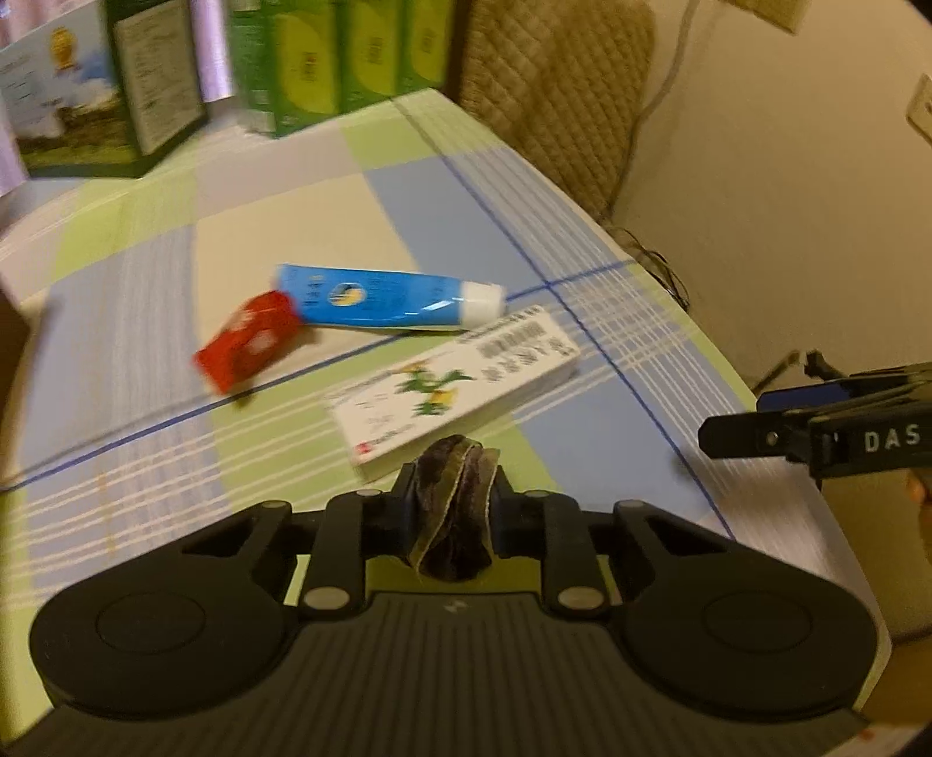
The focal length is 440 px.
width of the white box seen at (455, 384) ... 0.042 metres
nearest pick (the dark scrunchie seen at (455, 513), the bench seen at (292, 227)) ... the dark scrunchie
